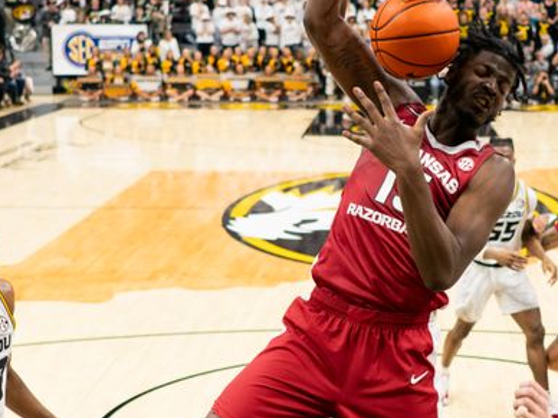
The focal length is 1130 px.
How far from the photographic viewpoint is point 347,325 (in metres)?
3.68

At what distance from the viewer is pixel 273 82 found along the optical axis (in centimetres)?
2501

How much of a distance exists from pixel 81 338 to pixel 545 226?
351cm

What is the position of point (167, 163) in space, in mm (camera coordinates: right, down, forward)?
(-1596, -655, 16576)

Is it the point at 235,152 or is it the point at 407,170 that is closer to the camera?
the point at 407,170

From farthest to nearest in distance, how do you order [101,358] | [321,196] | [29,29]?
1. [29,29]
2. [321,196]
3. [101,358]

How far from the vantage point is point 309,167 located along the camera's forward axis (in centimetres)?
1576

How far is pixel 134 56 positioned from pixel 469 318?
19.6 metres

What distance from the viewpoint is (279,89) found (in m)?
25.0

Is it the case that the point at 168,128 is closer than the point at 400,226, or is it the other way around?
the point at 400,226

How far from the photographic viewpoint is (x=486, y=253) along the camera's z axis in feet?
21.7

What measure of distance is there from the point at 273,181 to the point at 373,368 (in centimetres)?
1110

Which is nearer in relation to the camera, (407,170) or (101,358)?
(407,170)

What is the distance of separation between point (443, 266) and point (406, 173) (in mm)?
315

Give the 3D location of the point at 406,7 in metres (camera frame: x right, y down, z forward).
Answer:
(0.47, -0.73, 4.17)

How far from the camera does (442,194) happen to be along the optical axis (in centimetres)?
367

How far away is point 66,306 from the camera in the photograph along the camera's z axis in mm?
9218

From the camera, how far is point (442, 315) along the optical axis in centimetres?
882

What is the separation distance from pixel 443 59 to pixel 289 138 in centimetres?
1478

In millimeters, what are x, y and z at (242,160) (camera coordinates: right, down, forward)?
(-526, -704, 16630)

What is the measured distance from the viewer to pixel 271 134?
19.4 meters

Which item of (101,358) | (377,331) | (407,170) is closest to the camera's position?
(407,170)

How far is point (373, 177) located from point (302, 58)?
2181 cm
